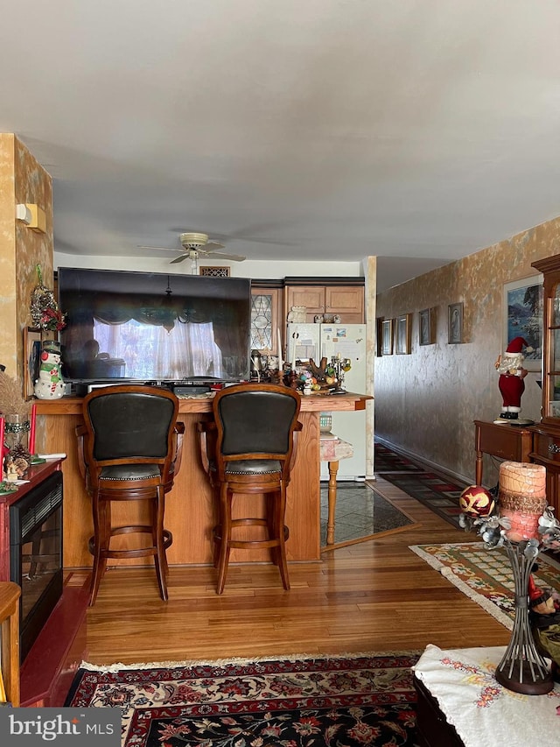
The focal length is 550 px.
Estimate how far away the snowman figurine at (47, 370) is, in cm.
314.5
